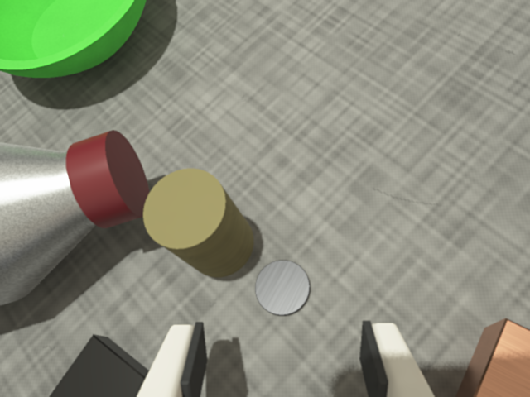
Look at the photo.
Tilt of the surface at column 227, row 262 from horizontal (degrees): 90
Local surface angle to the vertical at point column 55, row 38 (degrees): 90
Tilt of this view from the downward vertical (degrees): 26
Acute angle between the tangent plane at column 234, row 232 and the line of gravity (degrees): 0
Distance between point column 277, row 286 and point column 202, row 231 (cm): 3.9
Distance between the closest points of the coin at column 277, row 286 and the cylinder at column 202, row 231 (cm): 0.7
